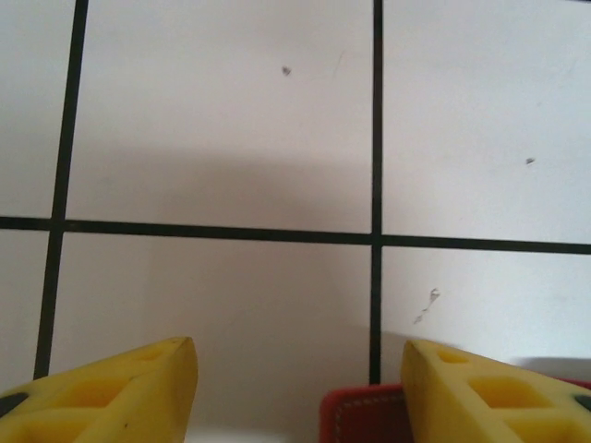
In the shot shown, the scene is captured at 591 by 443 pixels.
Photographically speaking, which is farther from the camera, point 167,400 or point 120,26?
point 120,26

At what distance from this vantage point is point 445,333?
0.399 feet

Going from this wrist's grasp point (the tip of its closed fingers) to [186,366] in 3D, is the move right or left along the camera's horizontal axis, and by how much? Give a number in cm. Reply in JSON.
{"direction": "left", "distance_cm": 2.7}

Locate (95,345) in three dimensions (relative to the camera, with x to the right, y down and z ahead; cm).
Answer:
(-5.9, 3.6, 10.7)

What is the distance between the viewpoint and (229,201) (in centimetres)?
11.7

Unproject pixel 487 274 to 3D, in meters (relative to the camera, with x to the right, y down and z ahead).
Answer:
(0.067, 0.018, 0.126)

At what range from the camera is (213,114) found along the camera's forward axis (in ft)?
0.391

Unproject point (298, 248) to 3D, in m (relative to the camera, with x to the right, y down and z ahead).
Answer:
(0.002, 0.008, 0.118)

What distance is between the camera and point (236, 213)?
0.383 ft

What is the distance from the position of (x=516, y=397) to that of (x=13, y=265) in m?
0.133

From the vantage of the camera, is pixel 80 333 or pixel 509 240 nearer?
pixel 80 333

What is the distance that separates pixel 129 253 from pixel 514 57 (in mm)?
154

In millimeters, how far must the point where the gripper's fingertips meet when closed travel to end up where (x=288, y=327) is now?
22

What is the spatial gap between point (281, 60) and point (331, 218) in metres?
0.057

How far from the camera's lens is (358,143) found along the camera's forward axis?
0.409ft

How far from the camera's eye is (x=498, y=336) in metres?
0.124

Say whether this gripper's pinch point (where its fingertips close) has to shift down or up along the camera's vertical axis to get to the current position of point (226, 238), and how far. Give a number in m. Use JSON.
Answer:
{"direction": "up", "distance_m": 0.029}

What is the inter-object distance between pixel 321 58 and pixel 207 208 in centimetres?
6.5

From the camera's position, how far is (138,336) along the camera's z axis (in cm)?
10.9

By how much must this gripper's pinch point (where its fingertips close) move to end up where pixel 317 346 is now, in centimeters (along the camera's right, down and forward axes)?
(0.6, 0.5, 2.2)

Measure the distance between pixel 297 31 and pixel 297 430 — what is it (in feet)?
0.431

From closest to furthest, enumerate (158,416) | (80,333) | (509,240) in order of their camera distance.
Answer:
1. (158,416)
2. (80,333)
3. (509,240)

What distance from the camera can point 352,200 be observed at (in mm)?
122

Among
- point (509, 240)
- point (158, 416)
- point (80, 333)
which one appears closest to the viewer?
point (158, 416)

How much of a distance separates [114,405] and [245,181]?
74mm

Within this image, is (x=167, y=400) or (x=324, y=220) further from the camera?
(x=324, y=220)

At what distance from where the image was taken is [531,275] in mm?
128
